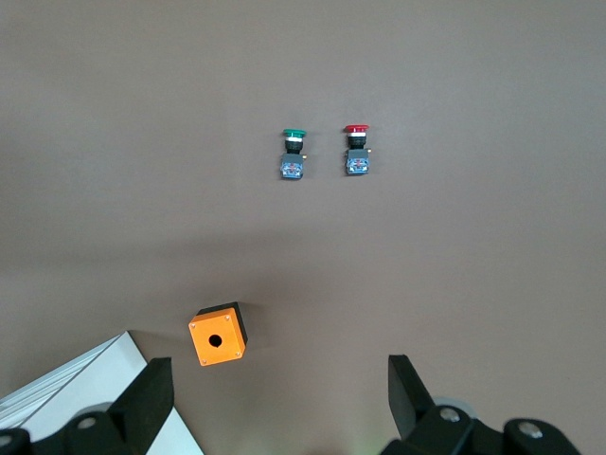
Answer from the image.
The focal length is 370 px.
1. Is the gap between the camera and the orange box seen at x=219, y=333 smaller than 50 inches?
yes
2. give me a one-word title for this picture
components
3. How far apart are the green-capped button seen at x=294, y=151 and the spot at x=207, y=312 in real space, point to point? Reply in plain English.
From the green-capped button seen at x=294, y=151 to the spot at x=207, y=312 it is 12.5 inches.
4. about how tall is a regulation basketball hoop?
a regulation basketball hoop is 10 feet high, or about 3.05 metres.
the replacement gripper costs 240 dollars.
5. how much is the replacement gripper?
the replacement gripper costs 240 dollars.
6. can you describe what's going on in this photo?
a plain greyish surface holds two small push-button parts, one with a green cap and one with a red cap, plus an orange box with a round hole in it. a white angular object sits in the lower left corner, and black gripper fingers show along the bottom edge.
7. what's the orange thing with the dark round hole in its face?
a small box with a black base
